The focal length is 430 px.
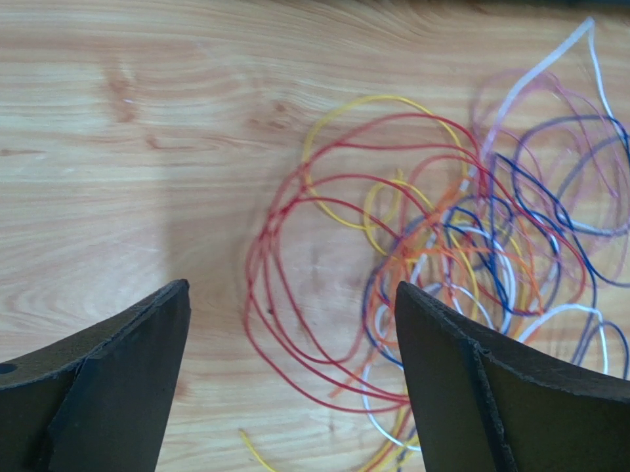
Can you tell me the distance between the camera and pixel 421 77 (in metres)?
0.286

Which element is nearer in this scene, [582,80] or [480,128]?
[480,128]

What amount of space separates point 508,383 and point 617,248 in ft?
1.044

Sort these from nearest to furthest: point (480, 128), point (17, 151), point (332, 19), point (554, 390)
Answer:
1. point (554, 390)
2. point (17, 151)
3. point (332, 19)
4. point (480, 128)

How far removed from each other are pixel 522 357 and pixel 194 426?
0.211 meters

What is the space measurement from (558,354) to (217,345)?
24.1cm

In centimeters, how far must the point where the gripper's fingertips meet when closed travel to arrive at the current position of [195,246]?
11.5

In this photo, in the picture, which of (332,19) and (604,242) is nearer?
(332,19)

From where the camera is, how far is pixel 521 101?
12.08 inches

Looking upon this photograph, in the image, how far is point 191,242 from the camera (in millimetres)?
245

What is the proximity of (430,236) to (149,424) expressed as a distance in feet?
0.717

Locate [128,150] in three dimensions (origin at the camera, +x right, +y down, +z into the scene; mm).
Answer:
(-106, -49, 236)

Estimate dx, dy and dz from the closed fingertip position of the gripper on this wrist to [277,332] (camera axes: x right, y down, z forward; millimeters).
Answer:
(-15, 38, 108)

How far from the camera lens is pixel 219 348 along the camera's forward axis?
0.812 feet

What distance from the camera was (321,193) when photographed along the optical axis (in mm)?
266

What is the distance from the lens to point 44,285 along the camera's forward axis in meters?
0.223

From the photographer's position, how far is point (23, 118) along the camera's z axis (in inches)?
8.75

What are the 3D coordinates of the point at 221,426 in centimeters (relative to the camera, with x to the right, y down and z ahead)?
(-5.5, 11.2, 24.7)

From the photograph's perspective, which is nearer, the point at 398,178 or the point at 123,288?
the point at 123,288

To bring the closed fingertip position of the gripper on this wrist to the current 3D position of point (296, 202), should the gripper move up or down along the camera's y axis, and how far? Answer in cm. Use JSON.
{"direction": "up", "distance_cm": 4.1}

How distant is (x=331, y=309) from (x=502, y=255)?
0.127 meters

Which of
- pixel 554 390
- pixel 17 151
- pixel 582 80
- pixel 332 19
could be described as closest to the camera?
pixel 554 390

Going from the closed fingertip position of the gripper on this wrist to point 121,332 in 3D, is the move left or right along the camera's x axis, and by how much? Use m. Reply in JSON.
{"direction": "left", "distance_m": 0.035}

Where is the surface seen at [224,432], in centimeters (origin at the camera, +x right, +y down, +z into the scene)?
(-5.4, 11.6, 24.7)

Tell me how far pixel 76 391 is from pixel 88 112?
0.677 feet

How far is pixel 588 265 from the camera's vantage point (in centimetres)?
31.8

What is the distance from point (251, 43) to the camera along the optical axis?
0.256 m
